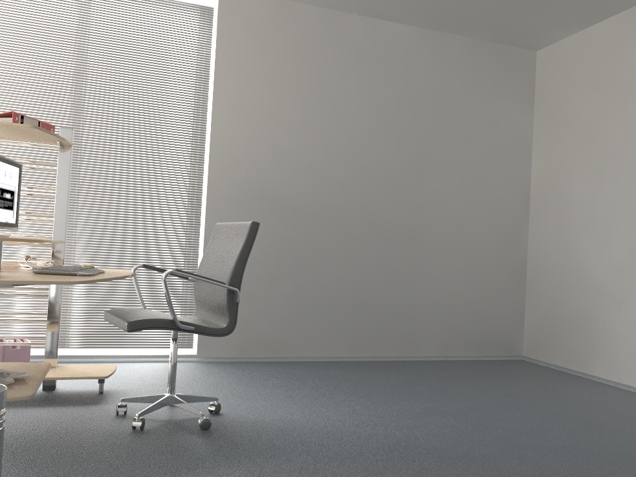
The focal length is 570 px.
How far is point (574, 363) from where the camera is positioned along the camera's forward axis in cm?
490

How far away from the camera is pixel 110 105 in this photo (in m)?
4.39

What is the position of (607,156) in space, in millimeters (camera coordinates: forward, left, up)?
(4702, -2371, 674)

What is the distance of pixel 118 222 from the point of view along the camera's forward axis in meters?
4.40

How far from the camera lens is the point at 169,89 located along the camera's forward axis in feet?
14.9

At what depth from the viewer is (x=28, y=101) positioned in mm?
4212

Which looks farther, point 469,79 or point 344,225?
point 469,79

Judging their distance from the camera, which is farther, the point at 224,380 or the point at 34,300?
the point at 34,300

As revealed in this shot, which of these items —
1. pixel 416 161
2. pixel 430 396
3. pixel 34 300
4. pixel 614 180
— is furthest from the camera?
pixel 416 161

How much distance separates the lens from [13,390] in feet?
7.54

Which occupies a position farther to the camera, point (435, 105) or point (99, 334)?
point (435, 105)

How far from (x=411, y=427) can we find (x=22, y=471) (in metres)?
1.84

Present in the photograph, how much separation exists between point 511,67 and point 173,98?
10.5 ft

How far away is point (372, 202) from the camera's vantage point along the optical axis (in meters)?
5.02

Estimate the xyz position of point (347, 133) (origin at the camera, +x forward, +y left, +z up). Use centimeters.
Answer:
(495, -26, 91)

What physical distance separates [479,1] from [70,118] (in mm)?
3321

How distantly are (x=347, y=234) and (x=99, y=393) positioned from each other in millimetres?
2385

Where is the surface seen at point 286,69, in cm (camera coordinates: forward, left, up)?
(477, 26, 141)

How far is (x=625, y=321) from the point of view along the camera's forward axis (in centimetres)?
443

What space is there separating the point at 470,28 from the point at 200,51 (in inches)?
94.4

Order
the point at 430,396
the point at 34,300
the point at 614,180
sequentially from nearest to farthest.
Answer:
the point at 430,396 < the point at 34,300 < the point at 614,180

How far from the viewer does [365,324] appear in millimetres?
4986

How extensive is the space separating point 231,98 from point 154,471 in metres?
3.12
